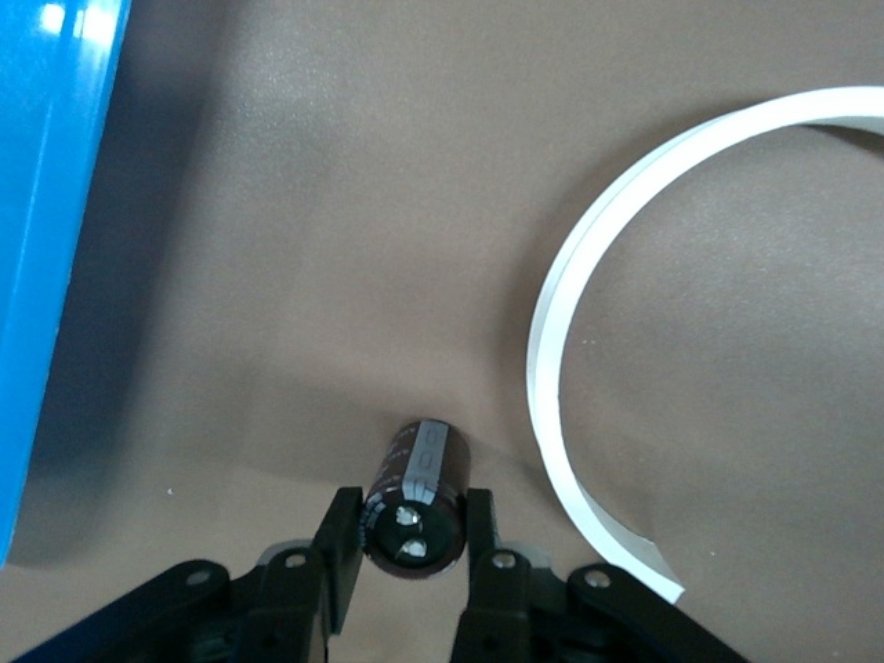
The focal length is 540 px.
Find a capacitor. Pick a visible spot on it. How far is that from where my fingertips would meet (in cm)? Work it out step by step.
Where the fingertips would meet: at (412, 539), depth ≈ 16.4 cm
Capacitor: at (412, 524), depth ≈ 14.0 cm
Ahead = object depth - fingertip depth = 14.0 - 16.4 = -2.4 cm
Right of the fingertips ≈ 0.1 cm
Down from the fingertips ≈ -1.3 cm
Total distance = sqrt(ahead^2 + right^2 + down^2) = sqrt((-2.4)^2 + 0.1^2 + (-1.3)^2) = 2.7 cm
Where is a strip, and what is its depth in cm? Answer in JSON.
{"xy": [836, 107], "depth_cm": 13.5}
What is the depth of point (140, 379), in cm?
18.2
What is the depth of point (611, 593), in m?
0.105
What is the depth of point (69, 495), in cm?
19.4
